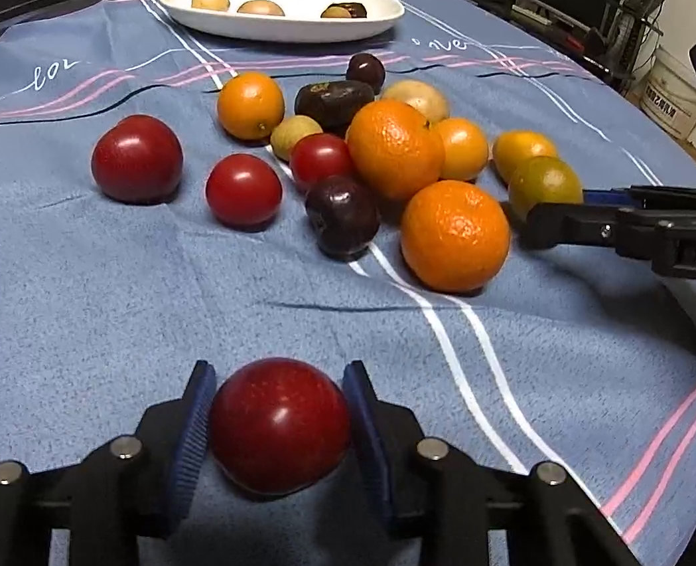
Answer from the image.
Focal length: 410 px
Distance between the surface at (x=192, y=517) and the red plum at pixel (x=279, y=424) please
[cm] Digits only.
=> 4.4
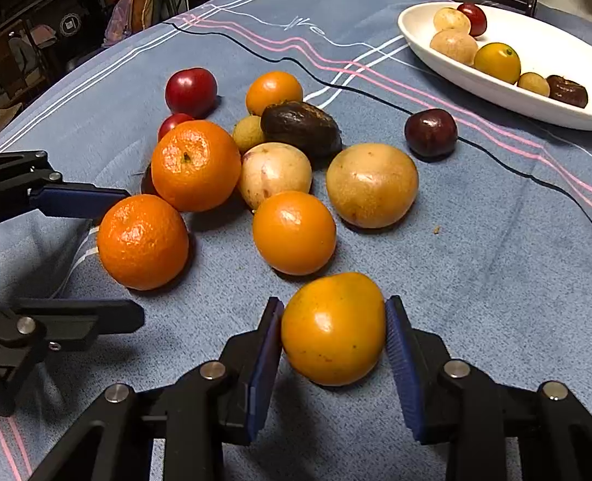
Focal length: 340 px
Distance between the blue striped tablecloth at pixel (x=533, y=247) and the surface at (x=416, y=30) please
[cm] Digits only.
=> 24.7
